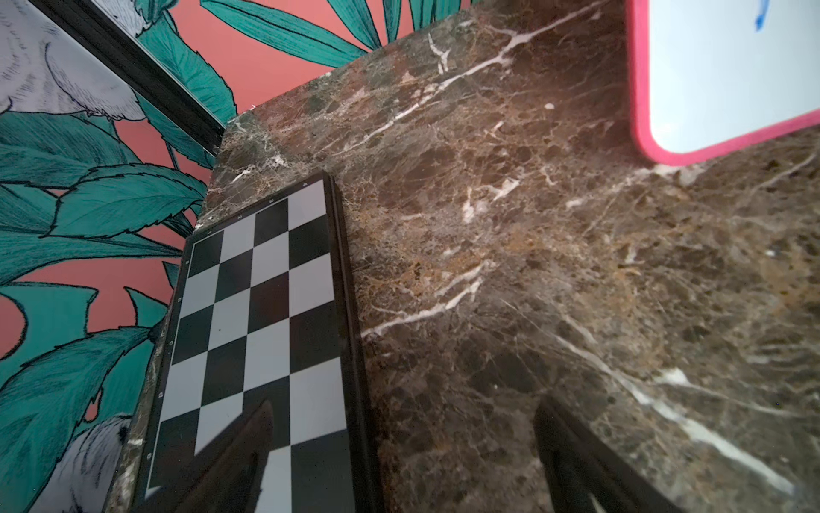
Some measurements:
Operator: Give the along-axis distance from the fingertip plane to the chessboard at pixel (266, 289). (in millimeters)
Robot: Approximately 100 mm.
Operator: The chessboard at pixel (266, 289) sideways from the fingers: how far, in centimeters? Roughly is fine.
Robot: Best guess: 9 cm to the left.
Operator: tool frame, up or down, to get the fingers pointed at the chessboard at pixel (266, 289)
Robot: Shift down.
